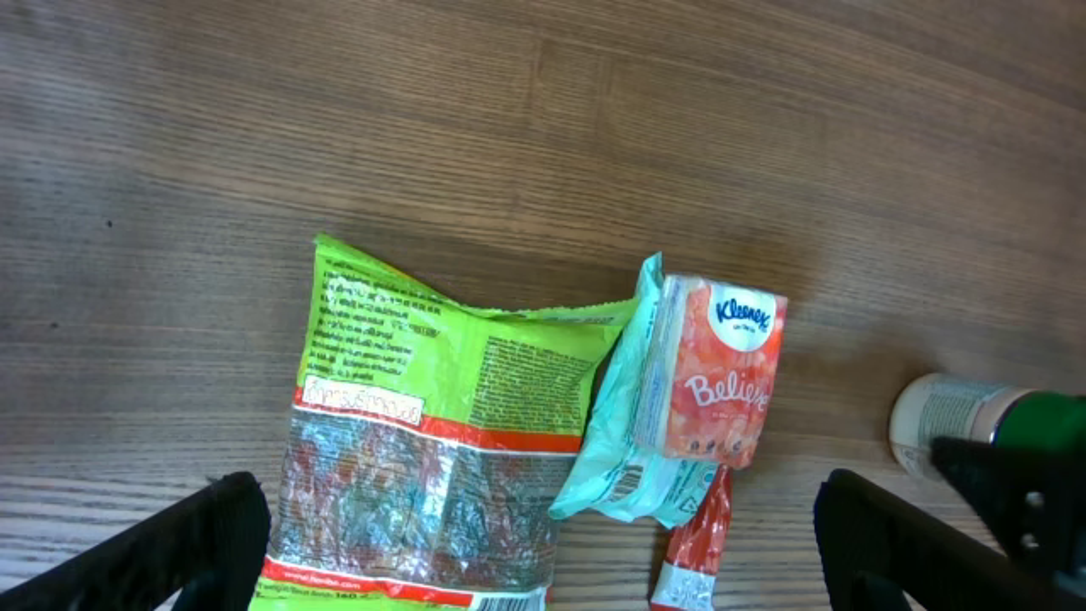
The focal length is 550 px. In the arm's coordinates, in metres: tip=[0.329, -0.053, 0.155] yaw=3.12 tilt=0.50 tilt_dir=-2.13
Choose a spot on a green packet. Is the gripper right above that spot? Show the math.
Green packet: pixel (443, 384)
Where the gripper would land: (453, 375)
Gap right in the image: about -0.004 m
Gap up in the image: about -0.004 m
Image right, in the arm's axes = (cos(yaw), sin(yaw)) = (cos(3.12), sin(3.12)) = (-1.000, 0.022)
Image up, in the arm's axes = (-sin(yaw), cos(yaw)) = (-0.022, -1.000)
Move = gap right * image right + gap up * image up = -0.004 * (-1.000, 0.022) + (-0.004) * (-0.022, -1.000) = (0.004, 0.004) m
New position = tip + move = (0.329, -0.053) + (0.004, 0.004) = (0.333, -0.049) m
Distance to move = sqrt(0.004^2 + 0.004^2) = 0.006 m
Lined up (within 0.02 m)? 0.006 < 0.02, so yes
